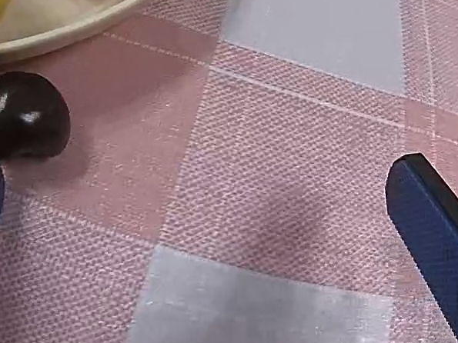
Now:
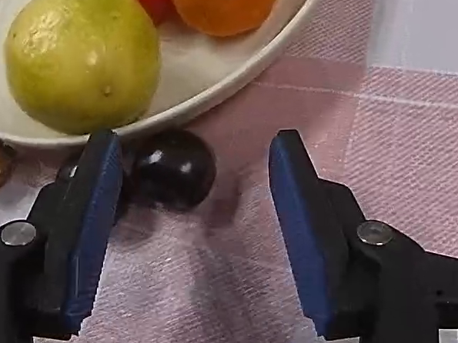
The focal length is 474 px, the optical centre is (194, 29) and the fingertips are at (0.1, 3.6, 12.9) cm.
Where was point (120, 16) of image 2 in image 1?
out of view
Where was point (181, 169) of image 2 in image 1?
[24, 118]
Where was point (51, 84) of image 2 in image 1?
out of view
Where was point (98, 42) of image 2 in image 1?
out of view
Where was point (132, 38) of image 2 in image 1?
out of view
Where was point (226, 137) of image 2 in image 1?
[67, 84]
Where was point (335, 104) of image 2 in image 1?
[186, 70]
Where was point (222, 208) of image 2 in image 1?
[57, 160]
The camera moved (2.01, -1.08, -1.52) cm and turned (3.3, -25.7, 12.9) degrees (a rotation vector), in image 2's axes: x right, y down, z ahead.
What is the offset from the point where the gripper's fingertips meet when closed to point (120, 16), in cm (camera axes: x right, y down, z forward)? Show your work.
Same point in image 1: out of view, so can't triangulate
Depth by eye ≈ 15.0 cm
Right of the camera = (x - centre x) * depth / focal length = (120 - 194) * 15.0 / 474 = -2.3 cm
Down from the camera = (y - centre y) * depth / focal length = (16 - 29) * 15.0 / 474 = -0.4 cm
From the fingertips = (right, down, depth) - fingertips = (-2.3, -0.4, 15.0) - (0.1, 3.6, 12.9) = (-2.4, -4.0, 2.1) cm
Would closing now pinch that exact spot? no
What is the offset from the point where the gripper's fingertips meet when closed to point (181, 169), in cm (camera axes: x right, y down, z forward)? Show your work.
Same point in image 1: (24, 118)
Lens distortion: too large to triangulate
Depth by eye ≈ 13.6 cm
Right of the camera ≈ -0.4 cm
Down from the camera ≈ 4.2 cm
From the fingertips = (right, down, depth) - fingertips = (-0.4, 4.2, 13.6) - (0.1, 3.6, 12.9) = (-0.5, 0.6, 0.7) cm
Would closing now pinch that exact spot? maybe
